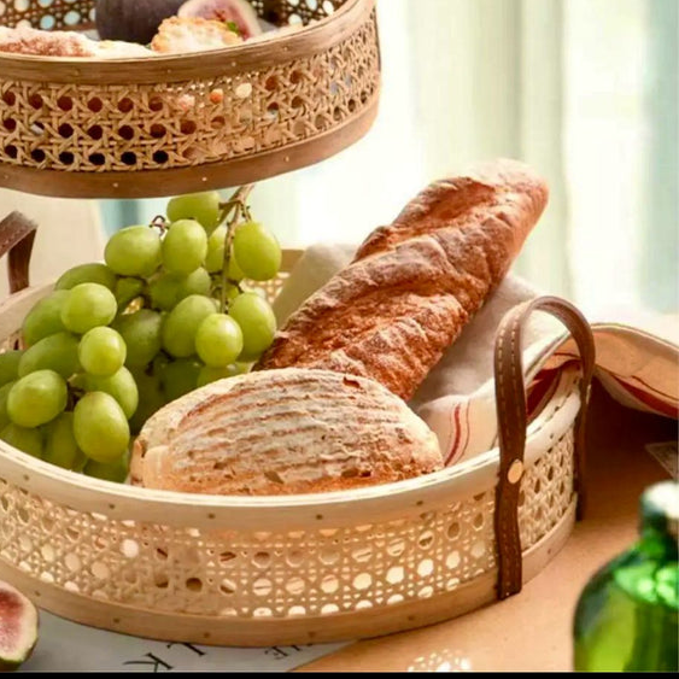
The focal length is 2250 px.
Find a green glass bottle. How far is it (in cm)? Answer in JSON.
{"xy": [636, 597], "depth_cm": 85.1}
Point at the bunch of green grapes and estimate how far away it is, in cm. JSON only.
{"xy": [135, 334], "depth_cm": 114.7}
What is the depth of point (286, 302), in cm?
125.0
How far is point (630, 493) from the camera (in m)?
1.120
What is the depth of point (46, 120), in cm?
101.2
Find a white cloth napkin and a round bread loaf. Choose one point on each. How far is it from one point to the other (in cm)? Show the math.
White cloth napkin: at (473, 361), depth ~ 116.6 cm
Round bread loaf: at (282, 437), depth ~ 100.6 cm
Gap in the image plane ~ 10.4 cm
Depth gap = 116.6 - 100.6 = 16.0 cm
Total distance = sqrt(gap in the image plane**2 + depth gap**2) = sqrt(10.4**2 + 16.0**2) = 19.1 cm
